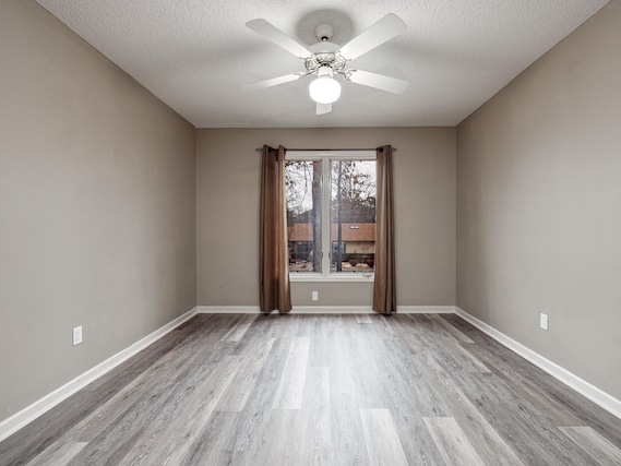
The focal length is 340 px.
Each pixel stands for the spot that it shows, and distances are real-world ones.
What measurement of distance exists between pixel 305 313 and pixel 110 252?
2.49 m

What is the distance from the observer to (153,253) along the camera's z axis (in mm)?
3609

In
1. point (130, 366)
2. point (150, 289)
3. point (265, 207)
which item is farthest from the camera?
point (265, 207)

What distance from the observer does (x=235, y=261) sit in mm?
4722

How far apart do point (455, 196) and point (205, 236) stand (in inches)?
136

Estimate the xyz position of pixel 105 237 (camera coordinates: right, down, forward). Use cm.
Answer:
(-165, 3, 283)

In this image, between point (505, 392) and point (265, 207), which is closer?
point (505, 392)

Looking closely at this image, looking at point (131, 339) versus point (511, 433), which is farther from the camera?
point (131, 339)

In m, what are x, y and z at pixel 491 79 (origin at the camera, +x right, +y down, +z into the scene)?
(1.70, -1.44, 3.15)

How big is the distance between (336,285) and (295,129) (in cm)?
220

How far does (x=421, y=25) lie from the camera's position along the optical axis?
7.69 feet

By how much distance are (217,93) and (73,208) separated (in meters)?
1.80

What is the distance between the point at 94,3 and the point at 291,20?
1227mm

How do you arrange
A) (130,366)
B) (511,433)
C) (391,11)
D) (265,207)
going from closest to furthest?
(511,433) → (391,11) → (130,366) → (265,207)

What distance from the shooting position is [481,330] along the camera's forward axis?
3722 mm

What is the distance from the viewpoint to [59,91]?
2372 millimetres

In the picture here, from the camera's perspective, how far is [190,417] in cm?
207

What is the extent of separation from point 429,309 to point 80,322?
387 cm

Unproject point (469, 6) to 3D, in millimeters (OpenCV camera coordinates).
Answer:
(1008, -1433, 2124)

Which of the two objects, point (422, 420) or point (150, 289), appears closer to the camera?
point (422, 420)

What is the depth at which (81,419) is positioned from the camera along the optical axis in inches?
81.8

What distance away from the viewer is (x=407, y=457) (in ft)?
5.41

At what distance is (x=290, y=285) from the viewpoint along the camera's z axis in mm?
4687
